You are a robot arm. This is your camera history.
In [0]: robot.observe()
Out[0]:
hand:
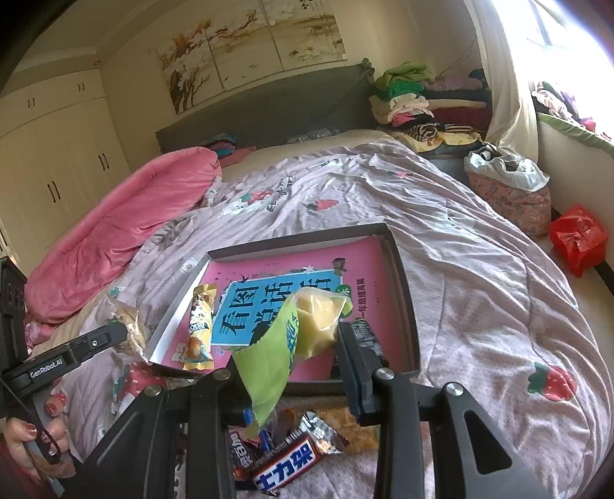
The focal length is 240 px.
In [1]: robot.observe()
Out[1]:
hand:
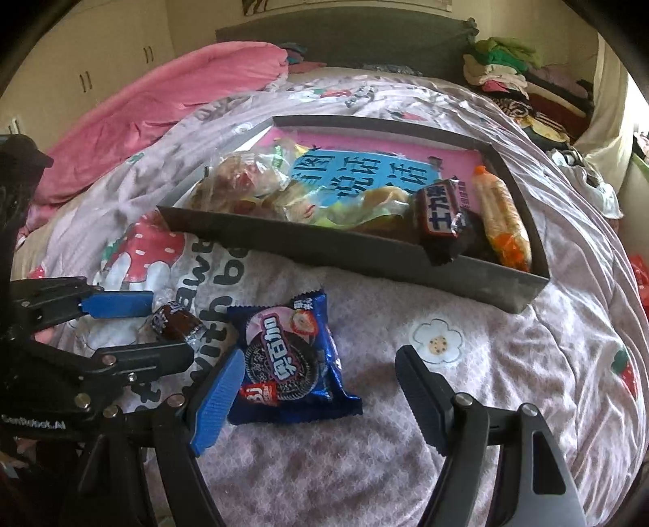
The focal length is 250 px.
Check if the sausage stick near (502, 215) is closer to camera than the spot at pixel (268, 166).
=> yes
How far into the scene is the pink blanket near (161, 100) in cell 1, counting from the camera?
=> Its depth is about 17.4 in.
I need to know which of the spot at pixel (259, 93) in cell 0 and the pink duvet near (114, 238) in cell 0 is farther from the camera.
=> The spot at pixel (259, 93) in cell 0 is more distant.
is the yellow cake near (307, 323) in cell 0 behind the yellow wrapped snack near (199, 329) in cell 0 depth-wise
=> no
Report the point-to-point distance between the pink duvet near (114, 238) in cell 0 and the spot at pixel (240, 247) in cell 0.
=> Roughly 21.1 in in a straight line.
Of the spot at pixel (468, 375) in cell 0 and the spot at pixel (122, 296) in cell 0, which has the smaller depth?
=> The spot at pixel (468, 375) in cell 0 is closer to the camera.
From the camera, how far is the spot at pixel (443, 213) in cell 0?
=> Estimated at 13.6 in.
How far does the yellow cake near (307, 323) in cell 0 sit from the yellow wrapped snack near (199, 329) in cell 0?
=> Around 7.5 in, point to point.
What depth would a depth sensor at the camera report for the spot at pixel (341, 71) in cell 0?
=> Its depth is about 57.2 in.
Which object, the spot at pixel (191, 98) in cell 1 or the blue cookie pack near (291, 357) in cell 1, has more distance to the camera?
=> It would be the spot at pixel (191, 98) in cell 1.
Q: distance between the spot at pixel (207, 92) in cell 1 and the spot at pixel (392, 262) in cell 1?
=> My estimate is 31.0 in.
